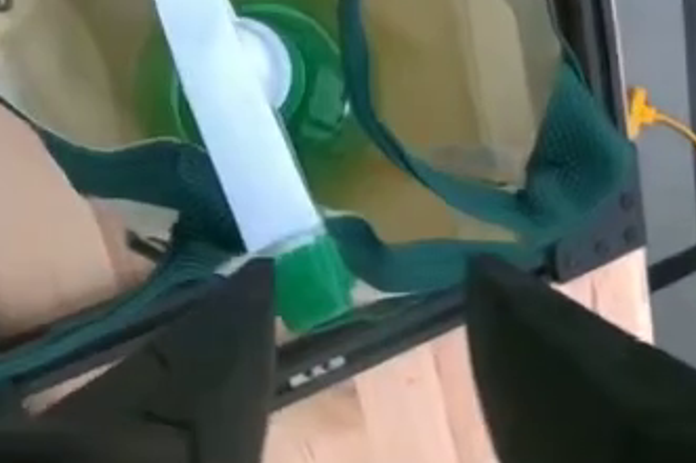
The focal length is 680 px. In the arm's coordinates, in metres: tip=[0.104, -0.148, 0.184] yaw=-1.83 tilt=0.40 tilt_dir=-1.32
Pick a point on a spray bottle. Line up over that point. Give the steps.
Spray bottle: at (242, 131)
Going straight down, the gripper lands at: (336, 256)
Error right in the image ≈ -0.013 m
Error up in the image ≈ 0.021 m
Image right, in the arm's axes = (cos(yaw), sin(yaw)) = (cos(-1.83), sin(-1.83)) = (-0.256, -0.967)
Image up, in the arm's axes = (-sin(yaw), cos(yaw)) = (0.967, -0.256)
Move = error right × image right + error up × image up = -0.013 × (-0.256, -0.967) + 0.021 × (0.967, -0.256) = (0.024, 0.007) m
Goal = tip + move = (0.104, -0.148) + (0.024, 0.007) = (0.128, -0.141) m
Length of the move = √(0.024² + 0.007²) = 0.025 m
Lined up already (within 0.02 m)? 0.025 ≥ 0.02, so no
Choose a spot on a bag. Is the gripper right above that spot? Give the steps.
Bag: at (486, 165)
Going straight down, the gripper lands at: (336, 256)
Error right in the image ≈ 0.066 m
Error up in the image ≈ 0.006 m
Image right, in the arm's axes = (cos(yaw), sin(yaw)) = (cos(-1.83), sin(-1.83)) = (-0.256, -0.967)
Image up, in the arm's axes = (-sin(yaw), cos(yaw)) = (0.967, -0.256)
Move = error right × image right + error up × image up = 0.066 × (-0.256, -0.967) + 0.006 × (0.967, -0.256) = (-0.011, -0.065) m
Goal = tip + move = (0.104, -0.148) + (-0.011, -0.065) = (0.093, -0.213) m
Length of the move = √((-0.011)² + (-0.065)²) = 0.066 m
Lined up (within 0.02 m)? 0.066 ≥ 0.02, so no
